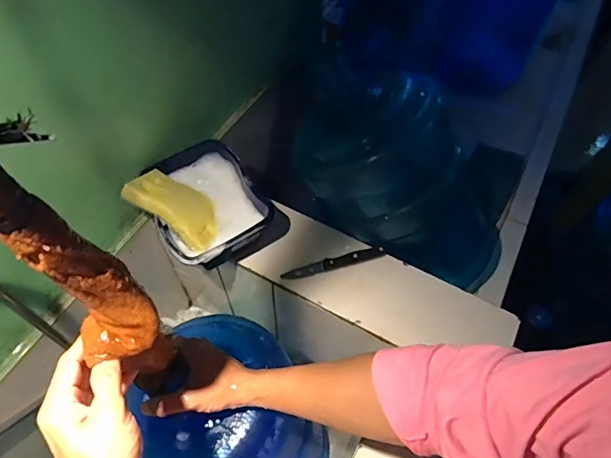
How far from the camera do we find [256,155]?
1.033 meters

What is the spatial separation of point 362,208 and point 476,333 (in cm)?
25.6

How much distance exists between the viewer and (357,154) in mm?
661

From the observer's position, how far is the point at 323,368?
1.518 feet

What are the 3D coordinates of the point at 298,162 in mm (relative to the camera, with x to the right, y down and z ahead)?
(-12, -108, 721)

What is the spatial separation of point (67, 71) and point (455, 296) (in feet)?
2.029

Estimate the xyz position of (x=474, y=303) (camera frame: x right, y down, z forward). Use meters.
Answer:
(0.261, 0.115, 0.680)

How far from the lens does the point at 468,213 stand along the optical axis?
80.4 centimetres

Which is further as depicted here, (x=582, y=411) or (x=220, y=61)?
(x=220, y=61)

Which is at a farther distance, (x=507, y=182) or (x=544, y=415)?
(x=507, y=182)

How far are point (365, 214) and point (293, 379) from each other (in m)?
0.310

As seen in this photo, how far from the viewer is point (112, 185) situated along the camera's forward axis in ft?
2.232

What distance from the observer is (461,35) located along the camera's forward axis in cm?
121.1

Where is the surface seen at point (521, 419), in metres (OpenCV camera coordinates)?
(0.152, 0.134, 0.309)

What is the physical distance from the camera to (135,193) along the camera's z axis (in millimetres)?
634

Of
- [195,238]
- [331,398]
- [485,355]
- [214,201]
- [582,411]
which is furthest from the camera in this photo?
[214,201]

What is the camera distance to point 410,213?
0.686 metres

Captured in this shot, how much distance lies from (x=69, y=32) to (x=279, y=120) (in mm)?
545

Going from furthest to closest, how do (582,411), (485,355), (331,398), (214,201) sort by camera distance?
(214,201)
(331,398)
(485,355)
(582,411)

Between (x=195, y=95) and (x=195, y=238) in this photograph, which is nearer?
(x=195, y=238)

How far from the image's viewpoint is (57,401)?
32.5 centimetres

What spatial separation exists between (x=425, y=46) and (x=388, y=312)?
2.965 feet

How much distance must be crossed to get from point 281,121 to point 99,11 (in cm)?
49.2
